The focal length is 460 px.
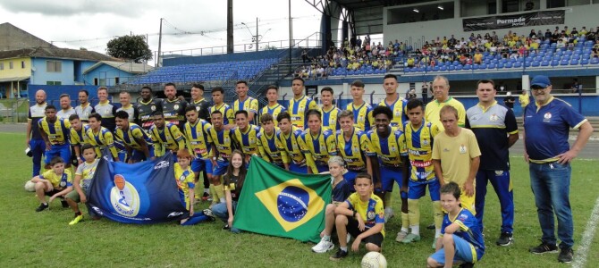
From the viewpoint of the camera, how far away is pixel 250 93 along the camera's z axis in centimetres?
3400

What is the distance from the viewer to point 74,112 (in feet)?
35.9

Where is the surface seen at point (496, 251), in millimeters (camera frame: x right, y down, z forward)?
(2558, 1525, 5996)

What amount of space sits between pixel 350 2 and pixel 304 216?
38.1 m

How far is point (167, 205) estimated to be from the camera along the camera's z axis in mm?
7387

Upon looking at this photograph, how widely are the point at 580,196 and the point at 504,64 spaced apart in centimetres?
2163

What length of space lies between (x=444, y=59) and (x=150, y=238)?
28452mm

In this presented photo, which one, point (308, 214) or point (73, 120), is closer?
point (308, 214)

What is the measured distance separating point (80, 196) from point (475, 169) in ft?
20.7

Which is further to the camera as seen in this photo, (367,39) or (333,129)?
(367,39)

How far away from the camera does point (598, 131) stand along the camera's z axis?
2247cm

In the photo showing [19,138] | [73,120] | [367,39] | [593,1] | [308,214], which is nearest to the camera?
[308,214]

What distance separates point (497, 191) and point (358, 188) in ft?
6.61

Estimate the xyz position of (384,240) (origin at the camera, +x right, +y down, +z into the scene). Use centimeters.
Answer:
(121, 152, 655)

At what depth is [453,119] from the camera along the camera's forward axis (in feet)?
18.5

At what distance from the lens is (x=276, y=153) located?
311 inches

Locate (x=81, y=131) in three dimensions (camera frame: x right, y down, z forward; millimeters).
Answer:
(-4593, -47, 9750)

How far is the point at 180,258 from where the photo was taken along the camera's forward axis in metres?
5.85

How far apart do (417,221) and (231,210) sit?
2823mm

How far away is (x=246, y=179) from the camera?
7.20 meters

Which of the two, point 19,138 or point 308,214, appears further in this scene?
point 19,138

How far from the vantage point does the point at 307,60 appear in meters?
39.6

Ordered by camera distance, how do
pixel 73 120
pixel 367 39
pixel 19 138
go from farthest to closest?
pixel 367 39 > pixel 19 138 > pixel 73 120
